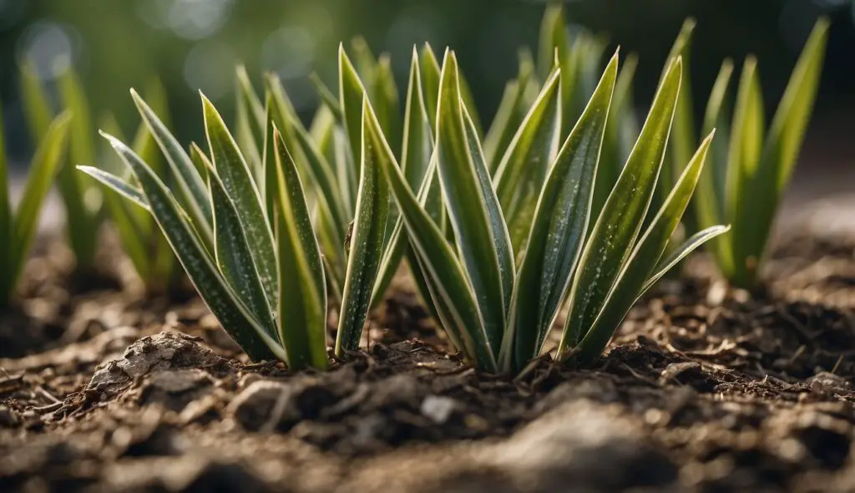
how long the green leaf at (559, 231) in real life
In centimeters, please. 15.0 cm
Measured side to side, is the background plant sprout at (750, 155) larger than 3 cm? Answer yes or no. Yes
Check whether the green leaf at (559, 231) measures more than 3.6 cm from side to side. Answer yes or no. No
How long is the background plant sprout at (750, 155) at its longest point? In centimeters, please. 17.1 cm
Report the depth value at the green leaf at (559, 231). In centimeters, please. 54.5 cm
